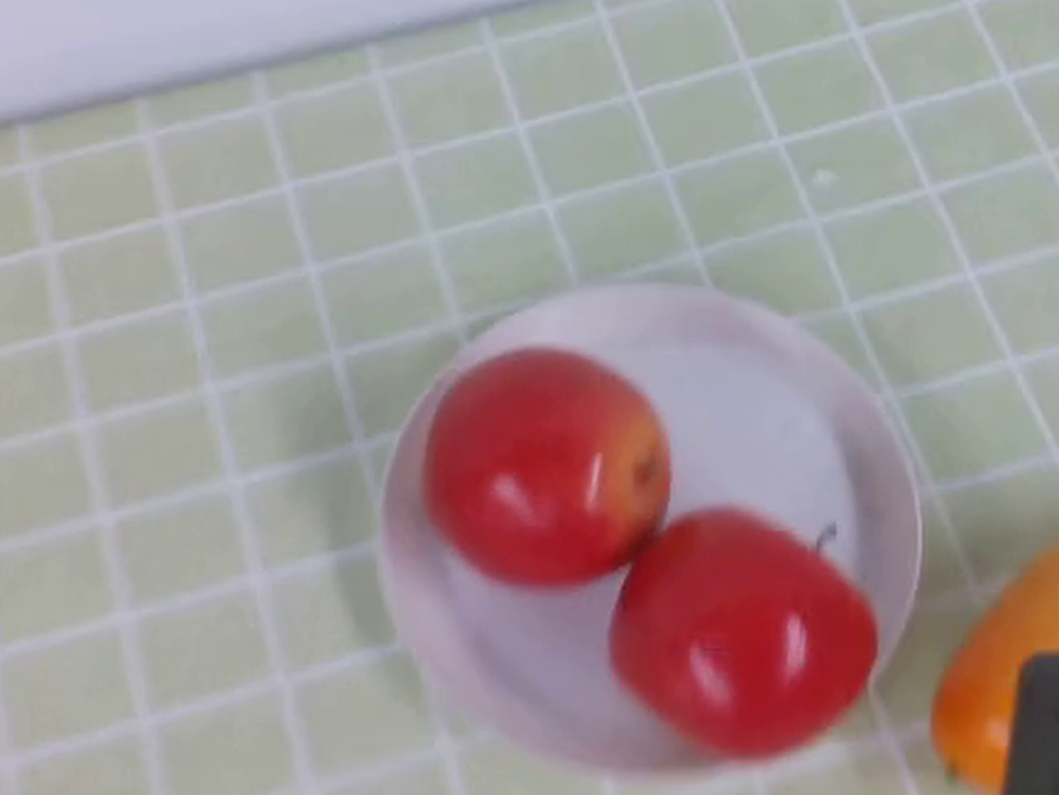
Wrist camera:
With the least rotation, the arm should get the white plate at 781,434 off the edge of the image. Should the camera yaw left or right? left
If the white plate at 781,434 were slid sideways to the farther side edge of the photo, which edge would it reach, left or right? left
